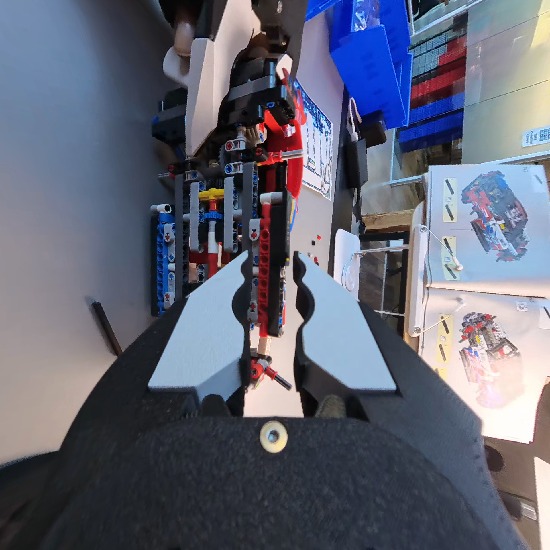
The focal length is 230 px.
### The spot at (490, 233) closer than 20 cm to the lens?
No.

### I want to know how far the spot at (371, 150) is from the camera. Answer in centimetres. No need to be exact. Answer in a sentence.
The spot at (371, 150) is at a depth of 299 cm.

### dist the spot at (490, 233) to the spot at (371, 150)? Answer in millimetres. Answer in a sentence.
The real-world distance between the spot at (490, 233) and the spot at (371, 150) is approximately 3121 mm.

